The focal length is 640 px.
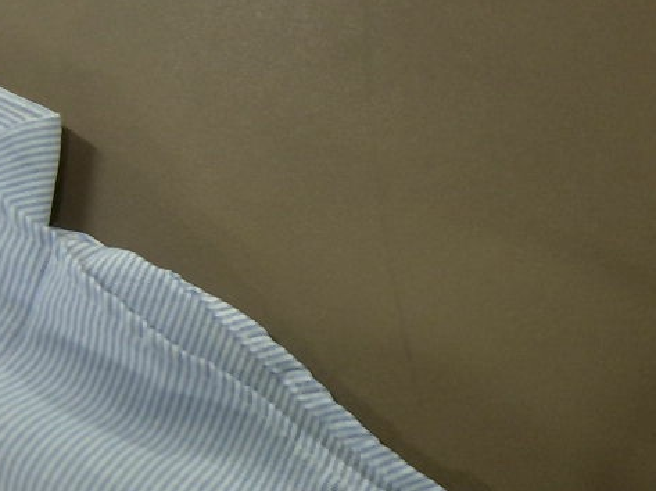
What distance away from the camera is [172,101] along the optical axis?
20.4cm

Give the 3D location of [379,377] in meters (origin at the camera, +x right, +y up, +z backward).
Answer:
(0.014, -0.036, -0.172)

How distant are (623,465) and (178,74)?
0.168 m

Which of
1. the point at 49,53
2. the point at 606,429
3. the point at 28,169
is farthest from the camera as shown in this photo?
the point at 49,53

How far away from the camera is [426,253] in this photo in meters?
0.172

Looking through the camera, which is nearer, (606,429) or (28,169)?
(606,429)

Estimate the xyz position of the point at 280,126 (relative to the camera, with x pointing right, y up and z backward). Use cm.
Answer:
(-1.4, 3.5, -19.1)

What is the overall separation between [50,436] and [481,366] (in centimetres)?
11.2

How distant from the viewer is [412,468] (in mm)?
160

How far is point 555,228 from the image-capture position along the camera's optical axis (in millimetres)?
163

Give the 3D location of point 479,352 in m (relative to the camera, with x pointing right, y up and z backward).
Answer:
(0.039, -0.028, -0.164)

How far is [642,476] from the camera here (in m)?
0.149

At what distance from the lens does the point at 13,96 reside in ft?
0.708

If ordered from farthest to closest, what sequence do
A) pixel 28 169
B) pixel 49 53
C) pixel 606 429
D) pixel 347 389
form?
pixel 49 53
pixel 28 169
pixel 347 389
pixel 606 429

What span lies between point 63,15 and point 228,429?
0.152 meters

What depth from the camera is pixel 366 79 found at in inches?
7.27

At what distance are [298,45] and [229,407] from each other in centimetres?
10.7

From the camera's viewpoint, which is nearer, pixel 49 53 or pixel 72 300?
pixel 72 300

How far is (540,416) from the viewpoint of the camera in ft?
0.518

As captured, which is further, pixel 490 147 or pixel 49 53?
pixel 49 53

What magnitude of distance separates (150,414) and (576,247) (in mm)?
118

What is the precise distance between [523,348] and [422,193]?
4.9cm

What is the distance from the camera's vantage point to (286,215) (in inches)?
7.34
